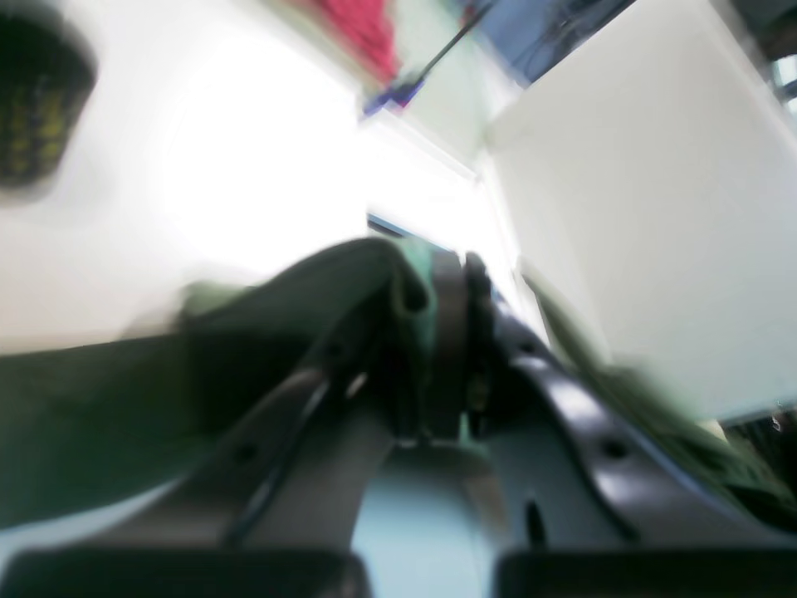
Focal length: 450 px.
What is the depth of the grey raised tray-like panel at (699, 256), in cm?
77.6
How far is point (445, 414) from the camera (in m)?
0.10
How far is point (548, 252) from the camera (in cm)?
86.0
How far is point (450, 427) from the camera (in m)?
0.10
